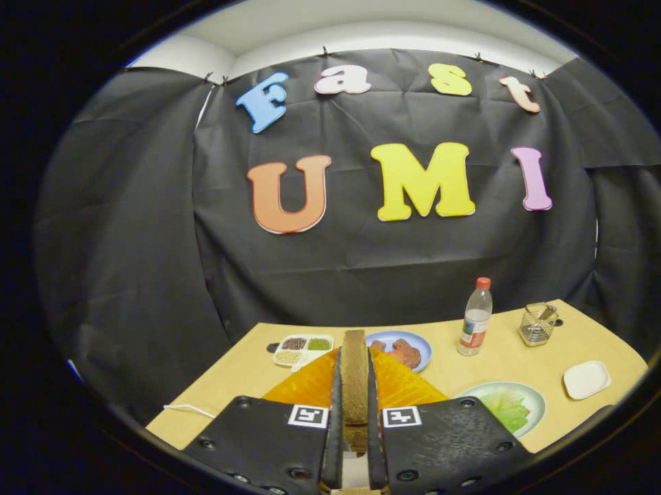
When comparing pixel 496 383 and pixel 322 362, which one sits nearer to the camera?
pixel 322 362

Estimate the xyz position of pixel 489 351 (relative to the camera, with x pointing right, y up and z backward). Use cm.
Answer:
(39.4, -31.2, -39.6)

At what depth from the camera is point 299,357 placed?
19.97 inches

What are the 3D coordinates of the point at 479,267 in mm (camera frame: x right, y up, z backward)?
(539, -84, -673)

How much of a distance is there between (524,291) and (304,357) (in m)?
0.892

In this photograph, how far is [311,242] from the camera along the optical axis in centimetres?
77.7

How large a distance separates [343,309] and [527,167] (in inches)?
39.02

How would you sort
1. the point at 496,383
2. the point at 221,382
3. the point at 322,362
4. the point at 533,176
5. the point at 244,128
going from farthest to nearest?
the point at 244,128 → the point at 533,176 → the point at 221,382 → the point at 496,383 → the point at 322,362

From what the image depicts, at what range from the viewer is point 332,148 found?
0.731m

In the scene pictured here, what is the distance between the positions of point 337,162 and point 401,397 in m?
0.787

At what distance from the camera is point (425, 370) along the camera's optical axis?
15.66 inches

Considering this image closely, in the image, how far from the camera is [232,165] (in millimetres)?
785

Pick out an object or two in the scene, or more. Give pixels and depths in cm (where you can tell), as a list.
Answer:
- clear plastic bottle [476, 319]
- blue plate [423, 342]: 49.5 cm
- desk [239, 374]: 42.4 cm
- thin white cable [202, 412]
- small white square dish [586, 379]
- crinkled green leaf [507, 412]

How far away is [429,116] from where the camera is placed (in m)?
0.634

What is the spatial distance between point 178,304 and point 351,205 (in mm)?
779

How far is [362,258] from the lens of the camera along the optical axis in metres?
0.752

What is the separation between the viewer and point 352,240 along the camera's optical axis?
753 mm
